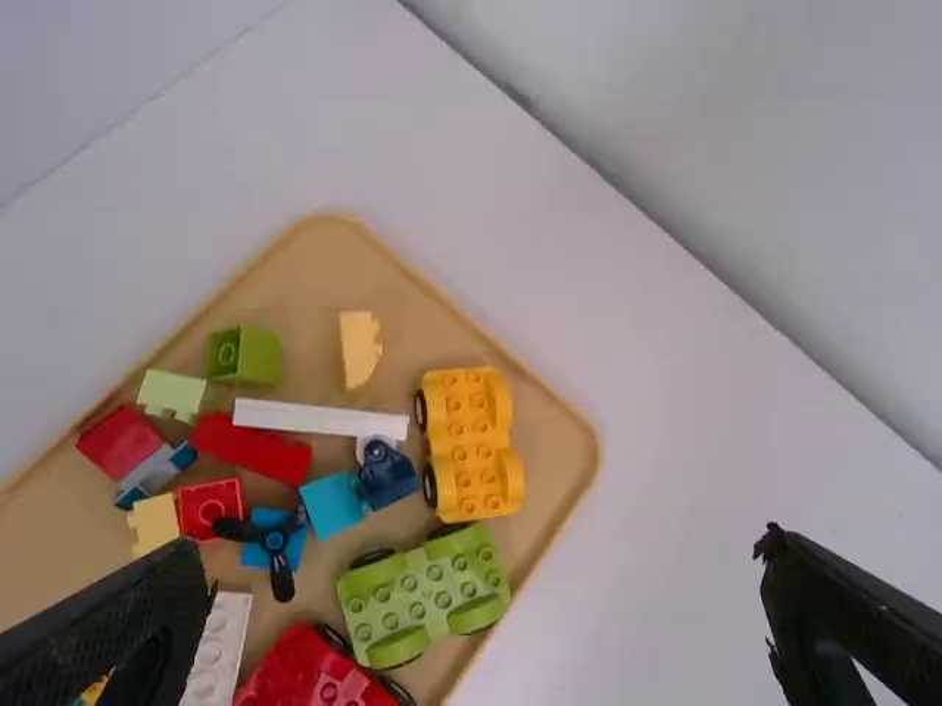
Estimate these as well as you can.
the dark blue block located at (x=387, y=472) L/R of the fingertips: left
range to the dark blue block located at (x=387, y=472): 33.7 centimetres
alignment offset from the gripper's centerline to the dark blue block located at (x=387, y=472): 5.7 centimetres to the left / 13.6 centimetres down
